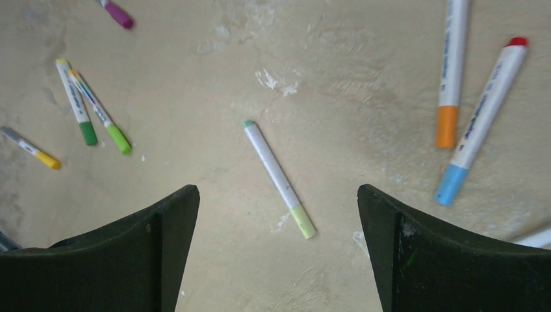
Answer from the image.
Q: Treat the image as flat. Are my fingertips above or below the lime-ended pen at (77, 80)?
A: Below.
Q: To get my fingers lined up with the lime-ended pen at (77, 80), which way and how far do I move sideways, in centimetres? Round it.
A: 26 cm left.
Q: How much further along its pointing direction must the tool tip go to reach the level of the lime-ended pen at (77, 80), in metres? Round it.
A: Roughly 0.22 m.
